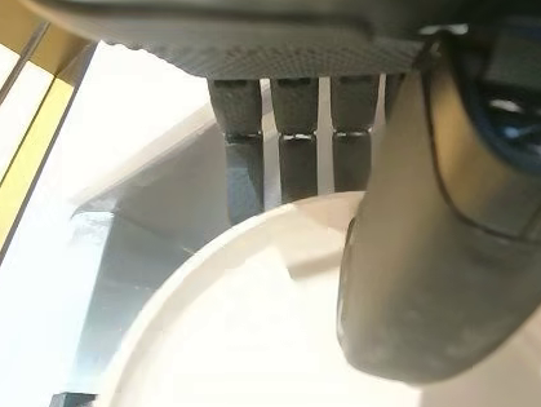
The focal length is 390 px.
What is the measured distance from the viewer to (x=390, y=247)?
0.063 metres

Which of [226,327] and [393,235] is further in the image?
[226,327]

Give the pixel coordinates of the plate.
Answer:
[280,374]

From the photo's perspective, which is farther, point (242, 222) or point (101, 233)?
point (101, 233)

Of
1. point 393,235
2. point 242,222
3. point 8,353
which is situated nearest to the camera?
point 393,235

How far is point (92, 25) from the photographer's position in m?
0.066

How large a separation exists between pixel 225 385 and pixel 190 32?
0.093m

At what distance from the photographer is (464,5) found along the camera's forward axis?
1.94 inches

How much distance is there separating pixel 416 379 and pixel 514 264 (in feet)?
0.144

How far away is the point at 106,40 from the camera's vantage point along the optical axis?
0.234 feet

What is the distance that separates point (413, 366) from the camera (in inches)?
3.14

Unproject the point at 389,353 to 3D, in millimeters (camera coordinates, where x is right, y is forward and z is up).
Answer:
(24, 80, -31)

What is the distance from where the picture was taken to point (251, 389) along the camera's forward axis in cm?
11.1

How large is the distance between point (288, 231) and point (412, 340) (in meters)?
0.041

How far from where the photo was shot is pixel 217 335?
0.114 m

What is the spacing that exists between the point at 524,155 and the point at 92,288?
0.387 metres

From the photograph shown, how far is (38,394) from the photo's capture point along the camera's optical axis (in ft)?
1.036

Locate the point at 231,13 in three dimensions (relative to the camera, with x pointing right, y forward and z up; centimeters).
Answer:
(-0.6, 5.8, 2.8)
